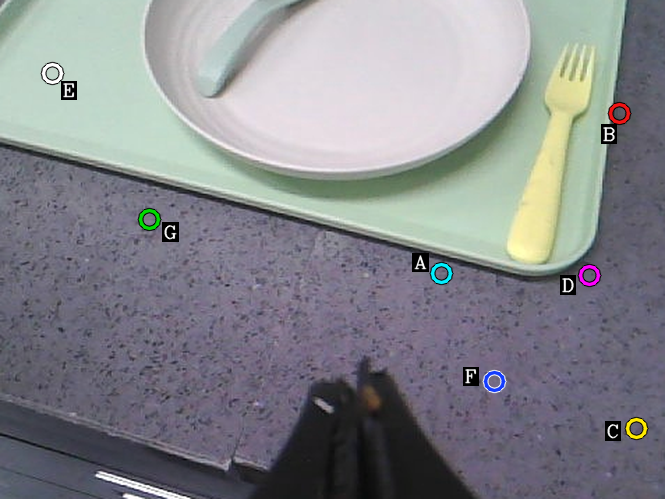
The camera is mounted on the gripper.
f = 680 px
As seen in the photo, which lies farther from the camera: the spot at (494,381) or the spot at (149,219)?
the spot at (149,219)
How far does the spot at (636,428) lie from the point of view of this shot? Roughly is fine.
about 12 in
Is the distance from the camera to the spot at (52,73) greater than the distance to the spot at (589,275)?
yes
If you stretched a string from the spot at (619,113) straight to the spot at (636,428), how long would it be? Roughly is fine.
about 7 in
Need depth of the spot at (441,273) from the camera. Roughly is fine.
about 14 in
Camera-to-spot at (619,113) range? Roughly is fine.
about 16 in
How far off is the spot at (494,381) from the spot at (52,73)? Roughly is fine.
about 12 in
